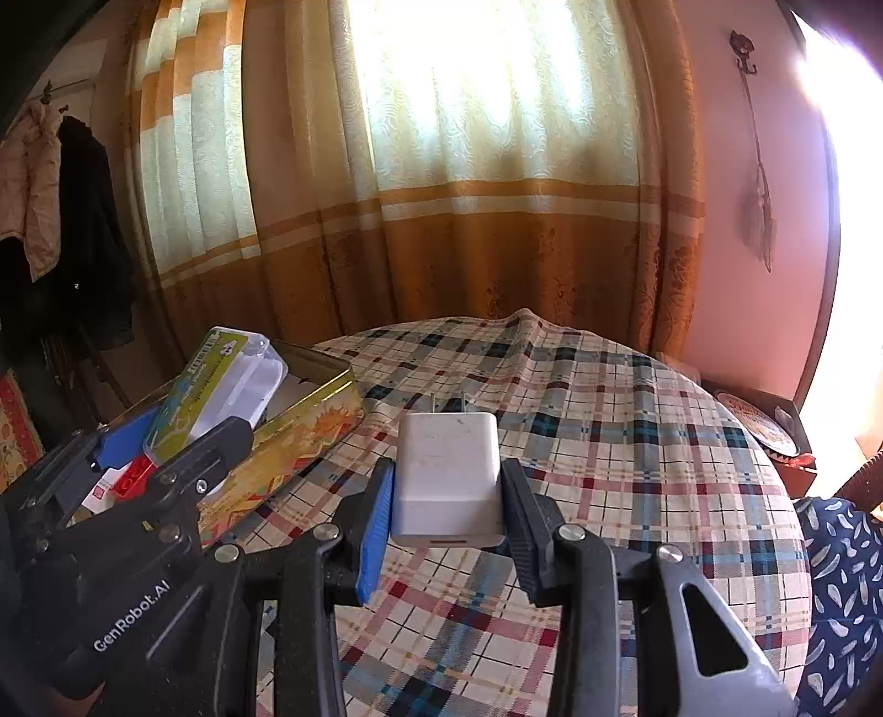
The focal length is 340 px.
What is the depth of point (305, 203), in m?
0.66
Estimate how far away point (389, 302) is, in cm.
74.3
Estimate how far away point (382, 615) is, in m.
0.14
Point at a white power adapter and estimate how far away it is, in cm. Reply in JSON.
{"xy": [446, 496], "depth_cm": 10.5}
